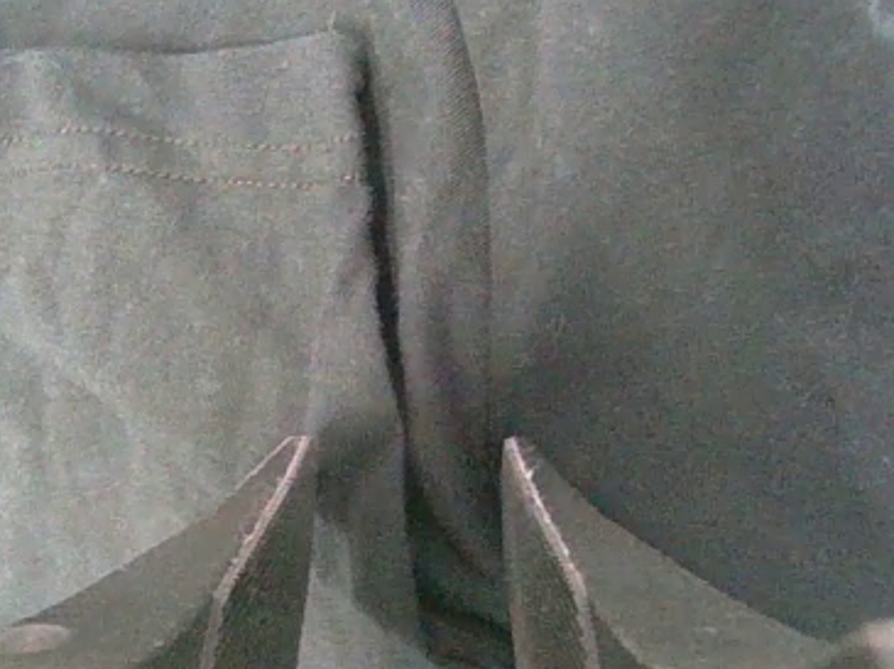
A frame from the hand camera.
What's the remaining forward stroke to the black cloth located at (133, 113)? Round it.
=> Approx. 0.07 metres.
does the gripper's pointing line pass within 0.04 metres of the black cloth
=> No.
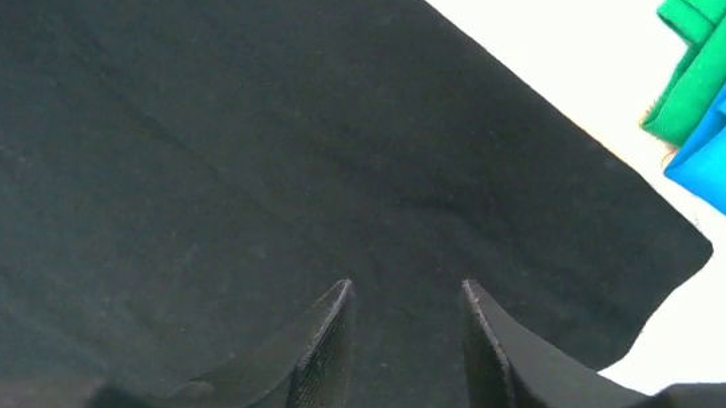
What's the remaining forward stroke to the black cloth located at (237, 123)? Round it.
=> Approx. 0.11 metres.
